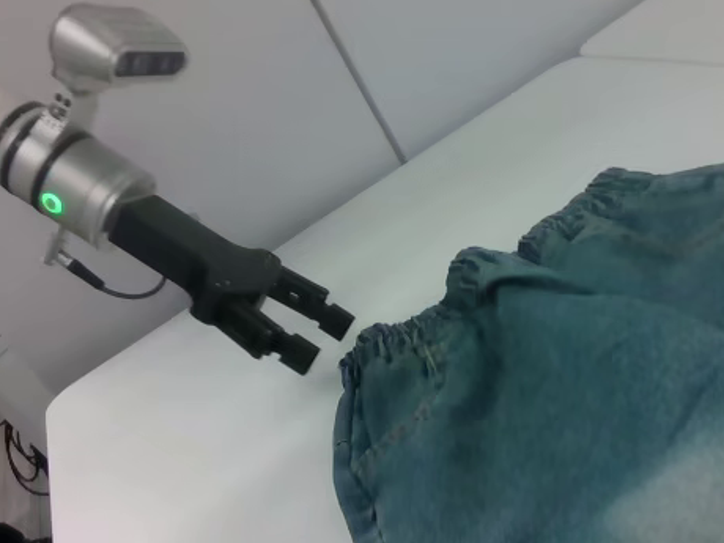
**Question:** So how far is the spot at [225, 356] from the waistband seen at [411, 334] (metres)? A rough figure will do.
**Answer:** ~0.22 m

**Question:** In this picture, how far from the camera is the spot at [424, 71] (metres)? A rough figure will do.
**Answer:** ~0.93 m

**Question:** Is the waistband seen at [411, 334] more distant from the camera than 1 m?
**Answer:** Nope

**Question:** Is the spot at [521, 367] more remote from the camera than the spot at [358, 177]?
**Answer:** Nope

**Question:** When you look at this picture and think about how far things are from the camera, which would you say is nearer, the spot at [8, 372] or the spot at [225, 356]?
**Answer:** The spot at [225, 356]

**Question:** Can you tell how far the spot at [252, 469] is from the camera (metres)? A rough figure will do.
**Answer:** ~0.60 m

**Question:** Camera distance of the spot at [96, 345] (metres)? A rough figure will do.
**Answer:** ~0.93 m

